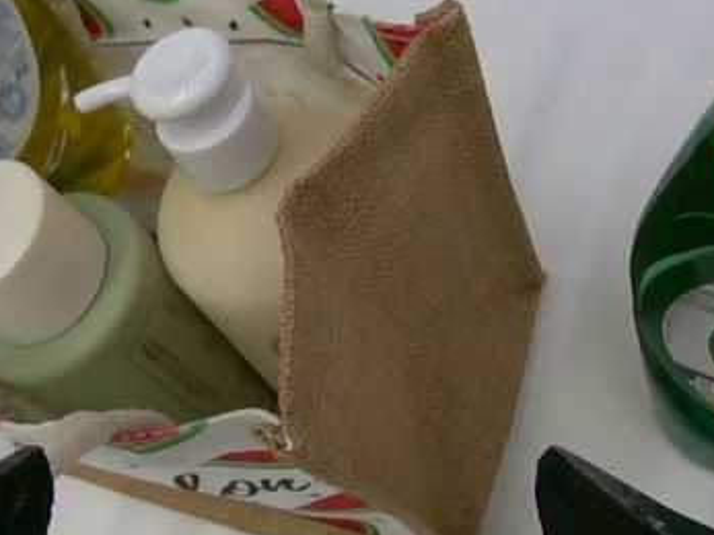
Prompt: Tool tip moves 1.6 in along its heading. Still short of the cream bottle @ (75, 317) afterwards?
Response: yep

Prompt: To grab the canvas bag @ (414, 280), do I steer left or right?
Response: right

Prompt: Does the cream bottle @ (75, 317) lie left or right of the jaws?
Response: left

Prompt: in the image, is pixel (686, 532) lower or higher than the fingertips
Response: lower

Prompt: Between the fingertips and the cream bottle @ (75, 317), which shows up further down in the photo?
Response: the fingertips

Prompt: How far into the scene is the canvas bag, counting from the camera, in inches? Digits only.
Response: 10.2

